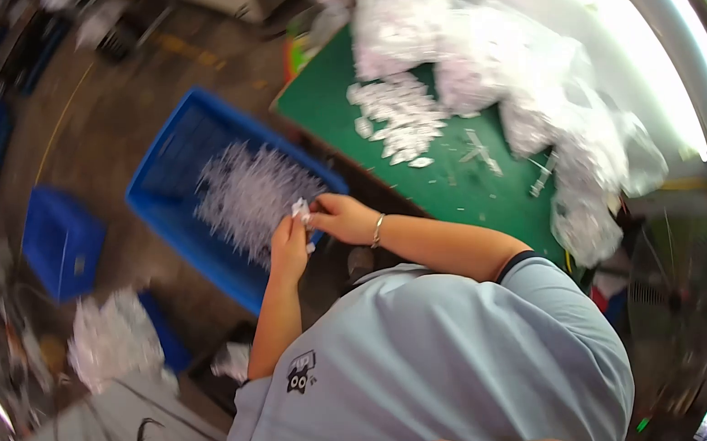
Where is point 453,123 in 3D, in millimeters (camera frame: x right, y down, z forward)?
(269, -259, 684)

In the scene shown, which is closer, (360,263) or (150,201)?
(150,201)

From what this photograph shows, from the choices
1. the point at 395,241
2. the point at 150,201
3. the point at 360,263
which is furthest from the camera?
the point at 360,263

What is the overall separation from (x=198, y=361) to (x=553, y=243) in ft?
5.542

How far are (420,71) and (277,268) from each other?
612 mm

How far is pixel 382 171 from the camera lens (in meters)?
0.674

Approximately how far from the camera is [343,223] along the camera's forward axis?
42.1 centimetres

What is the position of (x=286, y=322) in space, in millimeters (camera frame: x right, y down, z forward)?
(-107, 165, 420)

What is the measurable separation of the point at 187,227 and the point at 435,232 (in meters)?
1.146

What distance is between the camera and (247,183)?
3.687ft

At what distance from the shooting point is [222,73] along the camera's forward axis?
1.434 metres

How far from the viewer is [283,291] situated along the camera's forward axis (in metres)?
0.424

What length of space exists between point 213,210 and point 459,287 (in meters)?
1.390

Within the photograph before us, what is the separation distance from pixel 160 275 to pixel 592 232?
215.5cm

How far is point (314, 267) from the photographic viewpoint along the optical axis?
4.924 feet

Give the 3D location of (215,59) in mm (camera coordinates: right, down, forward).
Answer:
(-890, -1065, 1447)

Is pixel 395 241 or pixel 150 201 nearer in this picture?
pixel 395 241

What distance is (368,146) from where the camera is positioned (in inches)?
26.47

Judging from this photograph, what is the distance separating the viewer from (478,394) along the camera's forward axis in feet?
0.562

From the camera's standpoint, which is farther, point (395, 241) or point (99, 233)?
point (99, 233)

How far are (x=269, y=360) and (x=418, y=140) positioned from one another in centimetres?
59.1

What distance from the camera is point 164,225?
94.9 centimetres

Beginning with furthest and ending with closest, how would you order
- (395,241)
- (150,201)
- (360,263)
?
(360,263)
(150,201)
(395,241)
